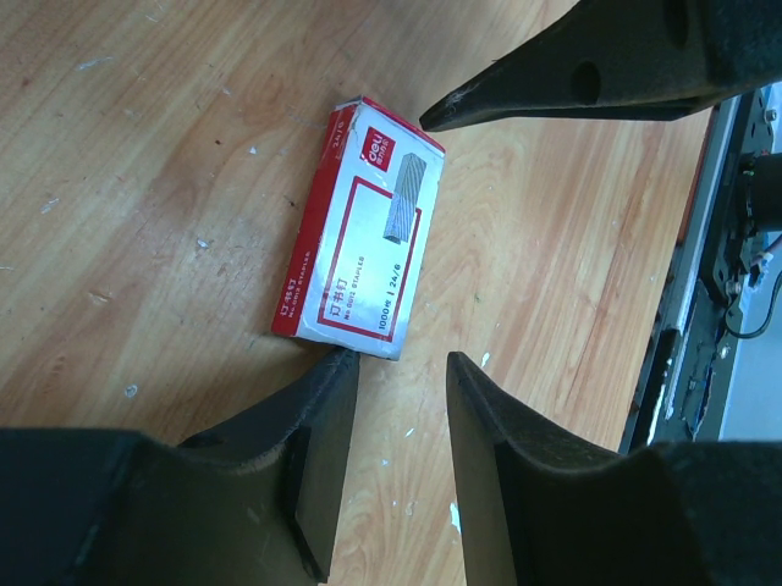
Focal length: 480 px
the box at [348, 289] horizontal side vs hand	left
